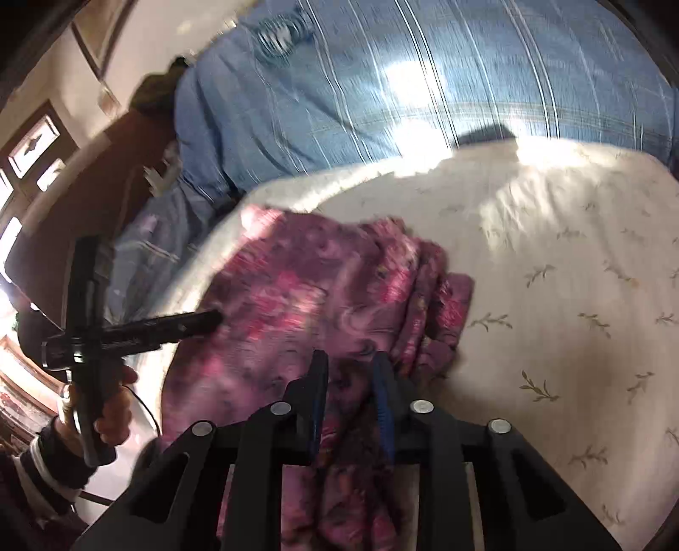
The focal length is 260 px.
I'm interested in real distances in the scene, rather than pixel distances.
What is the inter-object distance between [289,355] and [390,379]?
74 mm

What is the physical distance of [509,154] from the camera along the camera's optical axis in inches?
9.34

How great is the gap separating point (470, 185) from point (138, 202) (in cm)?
86.1

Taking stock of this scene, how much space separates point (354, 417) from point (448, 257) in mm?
133

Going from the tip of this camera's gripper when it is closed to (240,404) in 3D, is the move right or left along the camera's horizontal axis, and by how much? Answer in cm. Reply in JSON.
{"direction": "left", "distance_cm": 6.3}

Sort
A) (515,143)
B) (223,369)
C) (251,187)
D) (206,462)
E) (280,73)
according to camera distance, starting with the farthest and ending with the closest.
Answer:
1. (251,187)
2. (280,73)
3. (515,143)
4. (223,369)
5. (206,462)

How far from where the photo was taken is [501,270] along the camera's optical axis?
156mm

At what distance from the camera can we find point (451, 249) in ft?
0.617

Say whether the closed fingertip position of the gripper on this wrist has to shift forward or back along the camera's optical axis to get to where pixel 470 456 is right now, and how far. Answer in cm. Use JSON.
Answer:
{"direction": "back", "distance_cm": 6.7}

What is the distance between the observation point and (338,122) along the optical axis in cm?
37.7

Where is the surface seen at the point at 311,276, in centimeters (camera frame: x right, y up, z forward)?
(-2.3, 1.1, 18.7)

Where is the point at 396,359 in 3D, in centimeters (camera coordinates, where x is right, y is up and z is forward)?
(2.7, -3.5, 12.9)

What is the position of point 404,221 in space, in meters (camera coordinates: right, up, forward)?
(0.057, 0.066, 0.237)

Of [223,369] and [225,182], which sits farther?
[225,182]

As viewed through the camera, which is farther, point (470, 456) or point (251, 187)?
point (251, 187)

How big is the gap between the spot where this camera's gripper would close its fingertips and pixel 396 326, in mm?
33

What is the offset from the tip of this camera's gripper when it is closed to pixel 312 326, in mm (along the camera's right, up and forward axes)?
(-20, 15, 27)

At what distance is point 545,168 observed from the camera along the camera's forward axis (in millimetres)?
193

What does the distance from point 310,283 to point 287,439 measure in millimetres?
126

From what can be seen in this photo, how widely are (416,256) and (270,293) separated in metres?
0.109

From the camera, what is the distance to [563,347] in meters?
0.105

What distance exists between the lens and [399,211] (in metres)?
0.251

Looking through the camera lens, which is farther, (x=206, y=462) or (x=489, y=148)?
(x=489, y=148)

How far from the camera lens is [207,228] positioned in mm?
561

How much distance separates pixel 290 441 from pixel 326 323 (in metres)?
0.090

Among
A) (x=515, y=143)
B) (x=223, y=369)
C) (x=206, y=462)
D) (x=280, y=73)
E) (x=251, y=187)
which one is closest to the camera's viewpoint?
(x=206, y=462)

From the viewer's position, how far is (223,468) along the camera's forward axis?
60mm
